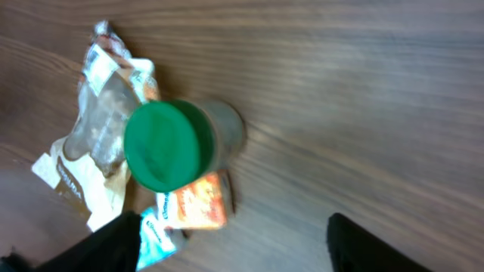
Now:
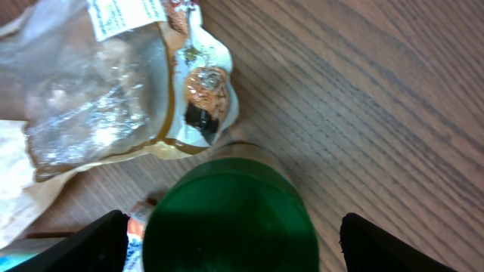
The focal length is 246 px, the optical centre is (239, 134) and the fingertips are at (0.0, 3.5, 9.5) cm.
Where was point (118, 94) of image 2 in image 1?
[117, 116]
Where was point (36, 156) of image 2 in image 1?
[100, 165]
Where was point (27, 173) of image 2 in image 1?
[101, 176]
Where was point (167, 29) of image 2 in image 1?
[121, 70]
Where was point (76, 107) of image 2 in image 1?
[102, 133]
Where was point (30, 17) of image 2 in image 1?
[80, 107]
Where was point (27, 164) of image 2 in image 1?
[98, 171]
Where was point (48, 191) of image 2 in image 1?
[119, 184]
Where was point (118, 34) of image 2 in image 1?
[102, 88]
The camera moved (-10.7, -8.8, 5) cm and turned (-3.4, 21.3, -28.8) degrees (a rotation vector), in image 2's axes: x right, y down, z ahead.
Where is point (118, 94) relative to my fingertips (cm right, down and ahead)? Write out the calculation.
Same point in image 1: (117, 116)
Lens distortion: small
Corrected for the turn = (117, 116) rotated by (3.4, -21.3, 28.8) degrees = (11, -9)
Shift in x = 11 - 118 = -107 px
Pixels from centre = 11 - 239 = -228 px
Depth = (focal length * move right - pixels from centre * move ahead) / shift = (246 * (-10.7) - (-228) * 5) / (-107) = (-2632.2 - (-1140)) / (-107) = -1492.2 / (-107) = 13.9 cm
Right of the camera = (x - centre x) * depth / focal length = (118 - 239) * 13.9 / 246 = -6.8 cm
Down from the camera = (y - centre y) * depth / focal length = (94 - 134) * 13.9 / 246 = -2.3 cm
Offset = (right, down, depth) - fingertips = (-6.8, -2.3, 13.9) - (0.0, 3.5, 9.5) = (-6.8, -5.8, 4.4) cm
Between the fingers? no
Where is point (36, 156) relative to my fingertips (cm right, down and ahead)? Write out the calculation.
Same point in image 1: (100, 165)
Lens distortion: small
Corrected for the turn = (100, 165) rotated by (3.4, -21.3, 28.8) degrees = (-51, 33)
Shift in y = 33 - 156 = -123 px
Pixels from centre = 33 - 134 = -101 px
Depth = (focal length * move down - pixels from centre * move ahead) / shift = (246 * (-8.8) - (-101) * 5) / (-123) = (-2164.8 - (-505)) / (-123) = -1659.8 / (-123) = 13.5 cm
Right of the camera ≈ -11.3 cm
Down from the camera ≈ 1.2 cm
Offset = (right, down, depth) - fingertips = (-11.3, 1.2, 13.5) - (0.0, 3.5, 9.5) = (-11.3, -2.3, 4.0) cm
Between the fingers? no
